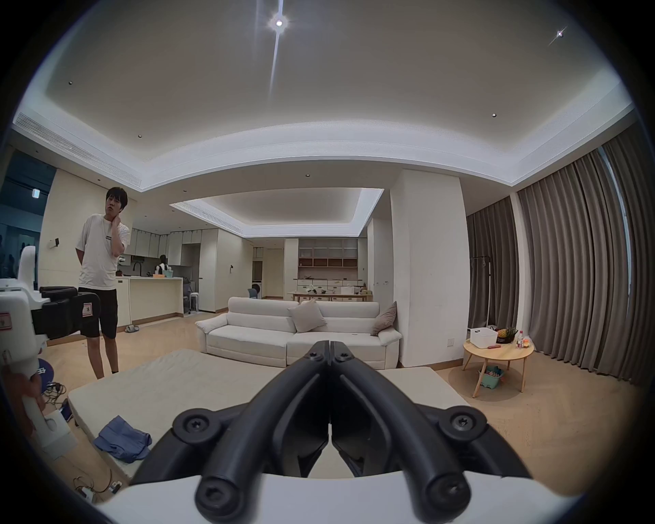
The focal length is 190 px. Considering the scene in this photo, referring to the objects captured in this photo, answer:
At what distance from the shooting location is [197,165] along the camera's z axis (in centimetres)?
200.7

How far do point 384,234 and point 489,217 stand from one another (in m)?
2.215

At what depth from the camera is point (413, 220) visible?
197.0 centimetres

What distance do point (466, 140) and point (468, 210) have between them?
75.70 inches

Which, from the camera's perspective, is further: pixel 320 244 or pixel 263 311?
pixel 320 244

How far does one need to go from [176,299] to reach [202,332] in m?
2.585

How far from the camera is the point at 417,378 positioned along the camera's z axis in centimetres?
100.6

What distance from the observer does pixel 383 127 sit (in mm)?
1730

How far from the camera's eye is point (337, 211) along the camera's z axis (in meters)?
4.605

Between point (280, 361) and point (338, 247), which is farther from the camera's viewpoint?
point (338, 247)

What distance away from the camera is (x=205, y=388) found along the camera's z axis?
80.3cm

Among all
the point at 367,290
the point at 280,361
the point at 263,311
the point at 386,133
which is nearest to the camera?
the point at 386,133

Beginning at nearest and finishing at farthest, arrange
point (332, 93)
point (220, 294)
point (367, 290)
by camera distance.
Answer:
point (332, 93) → point (367, 290) → point (220, 294)

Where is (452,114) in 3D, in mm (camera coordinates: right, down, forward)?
(1287, -1515, 1332)

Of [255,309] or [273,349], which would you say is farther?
[255,309]

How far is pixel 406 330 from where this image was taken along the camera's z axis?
6.315ft

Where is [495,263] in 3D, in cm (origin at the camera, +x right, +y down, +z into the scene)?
(302.4, 2.4, 263.5)

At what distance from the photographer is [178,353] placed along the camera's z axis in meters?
1.151

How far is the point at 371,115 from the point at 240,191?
7.053ft

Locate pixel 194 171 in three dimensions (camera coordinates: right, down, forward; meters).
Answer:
(-1.762, -1.205, 2.005)

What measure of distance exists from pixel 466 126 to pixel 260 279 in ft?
21.109

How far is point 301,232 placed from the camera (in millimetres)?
5758

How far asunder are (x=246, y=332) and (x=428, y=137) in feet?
11.209
